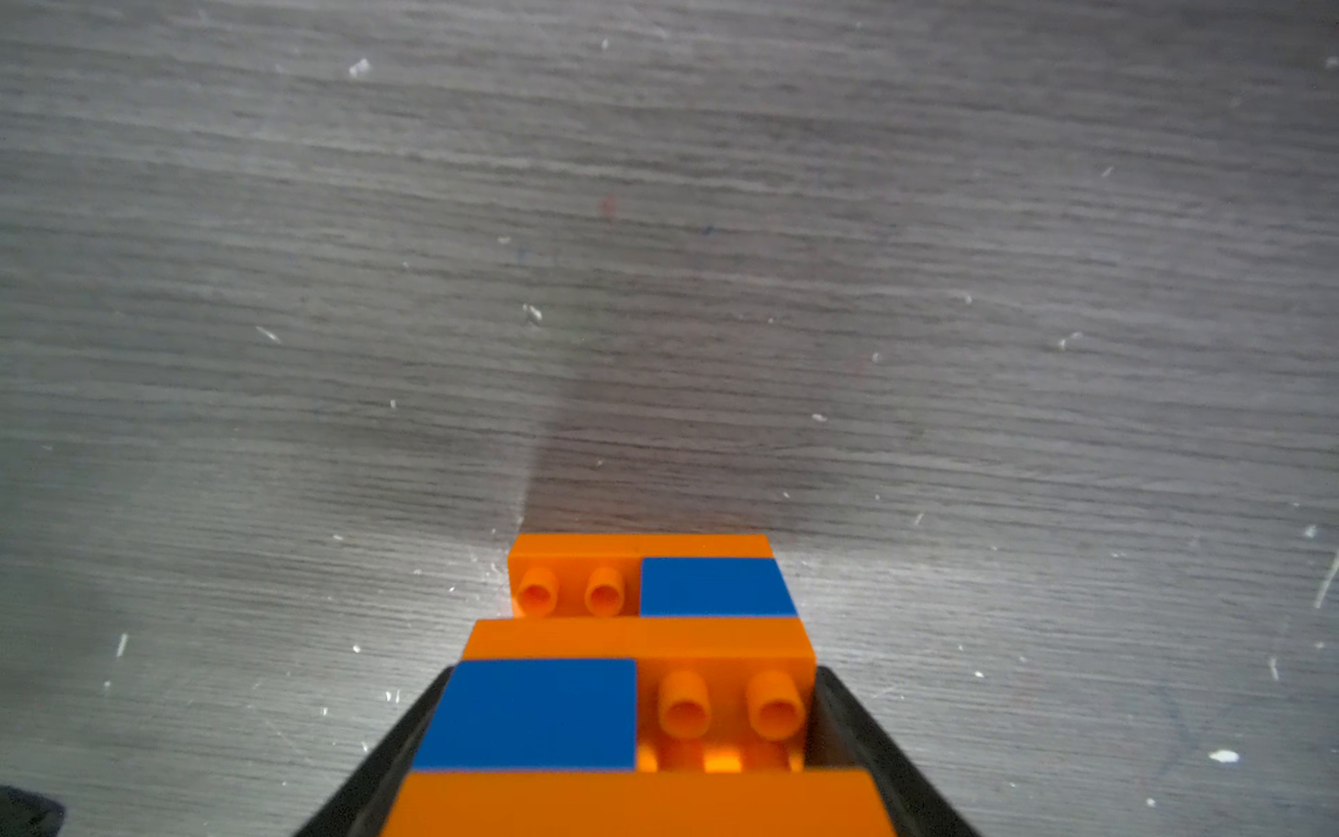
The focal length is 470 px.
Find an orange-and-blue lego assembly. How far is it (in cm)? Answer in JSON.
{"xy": [671, 702], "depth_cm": 7.5}
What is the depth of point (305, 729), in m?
0.143
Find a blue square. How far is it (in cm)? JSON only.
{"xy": [523, 713], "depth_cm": 6.9}
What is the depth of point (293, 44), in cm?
9.0
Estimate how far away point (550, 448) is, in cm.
11.3
